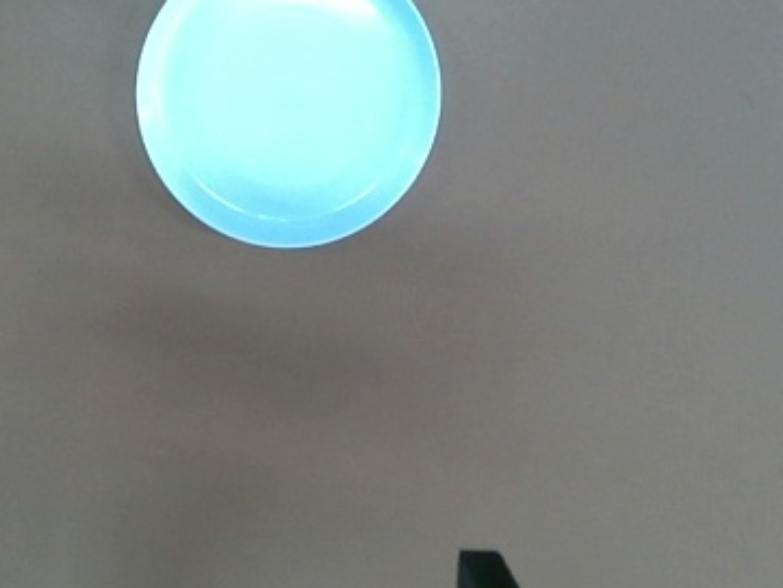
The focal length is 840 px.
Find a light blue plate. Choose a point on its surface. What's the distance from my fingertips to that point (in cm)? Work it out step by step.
Where the fingertips would meet: pixel (219, 571), depth ≈ 16.4 cm
Light blue plate: pixel (291, 87), depth ≈ 52.5 cm
Ahead = object depth - fingertip depth = 52.5 - 16.4 = 36.1 cm
Right of the fingertips ≈ 2.1 cm
Down from the fingertips ≈ -17.1 cm
Distance = √(ahead² + right² + down²) = √(36.1² + 2.1² + (-17.1)²) = 40.0 cm
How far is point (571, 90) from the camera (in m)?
0.529
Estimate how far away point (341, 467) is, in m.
0.600
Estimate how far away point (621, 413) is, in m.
0.592
